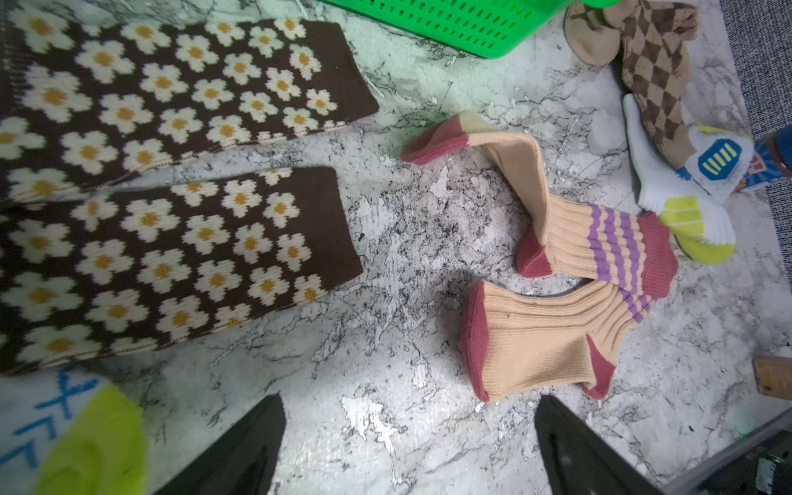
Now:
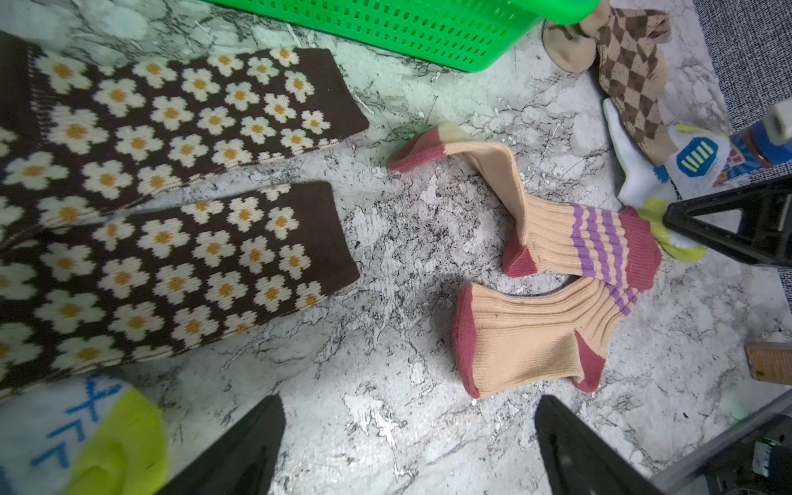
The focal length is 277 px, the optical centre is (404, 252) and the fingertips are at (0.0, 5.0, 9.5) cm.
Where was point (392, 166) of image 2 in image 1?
[409, 155]
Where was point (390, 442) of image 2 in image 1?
[388, 448]
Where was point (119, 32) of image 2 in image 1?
out of view
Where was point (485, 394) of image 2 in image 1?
[494, 398]
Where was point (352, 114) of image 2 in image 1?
[361, 95]
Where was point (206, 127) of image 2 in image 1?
[201, 100]
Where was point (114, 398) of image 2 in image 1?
[89, 394]
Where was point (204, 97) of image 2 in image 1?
[200, 68]
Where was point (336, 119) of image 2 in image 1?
[344, 100]
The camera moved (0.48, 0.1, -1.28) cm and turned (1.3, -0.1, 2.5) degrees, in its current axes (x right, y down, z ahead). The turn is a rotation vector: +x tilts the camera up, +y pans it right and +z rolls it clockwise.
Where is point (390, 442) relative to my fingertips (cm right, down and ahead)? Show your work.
Same point in image 1: (388, 448)
Lens distortion: small
Corrected for the turn = (388, 448) rotated by (-1.3, 0.1, -2.5) degrees = (397, 458)
Parallax in y = 458 - 442 = 16 px
Pixels from centre = 458 - 252 = 206 px
Depth = (focal length * move down - pixels from centre * move ahead) / parallax = (277 * 0.1 - 206 * (-1.28)) / 16 = (27.7 - (-263.68)) / 16 = 291.38 / 16 = 18.2 cm
Right of the camera: about -0.9 cm
Down from the camera: about 11.7 cm
Offset = (right, down, depth) - fingertips = (-0.9, 11.7, 18.2) - (0.0, 5.0, 9.5) = (-0.9, 6.7, 8.7) cm
Between the fingers? no
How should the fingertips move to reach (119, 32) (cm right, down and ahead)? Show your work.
Same point in image 1: out of view, so can't triangulate
Estimated depth: about 16.4 cm
Right of the camera: about -16.9 cm
Down from the camera: about -12.2 cm
Offset = (right, down, depth) - fingertips = (-16.9, -12.2, 16.4) - (0.0, 5.0, 9.5) = (-16.9, -17.2, 6.9) cm
Between the fingers? no
